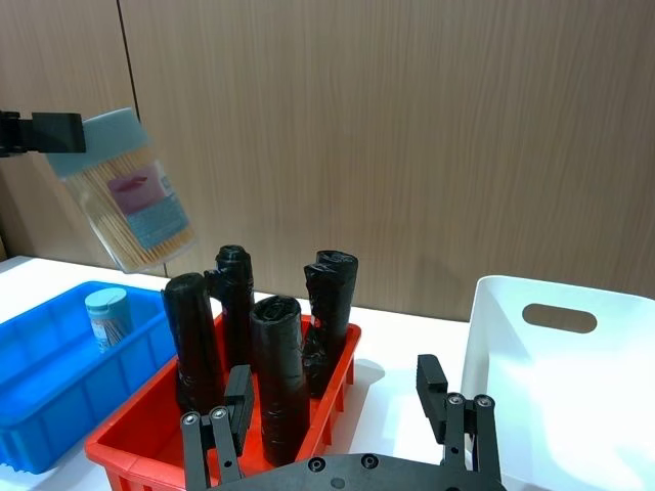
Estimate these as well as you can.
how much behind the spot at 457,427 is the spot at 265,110 46.3 cm
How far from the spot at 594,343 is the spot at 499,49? 35.8 cm
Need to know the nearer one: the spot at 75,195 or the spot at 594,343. the spot at 75,195
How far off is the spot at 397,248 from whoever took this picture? 59.9 cm
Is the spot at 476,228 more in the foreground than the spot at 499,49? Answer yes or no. no
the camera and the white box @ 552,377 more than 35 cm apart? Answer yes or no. yes
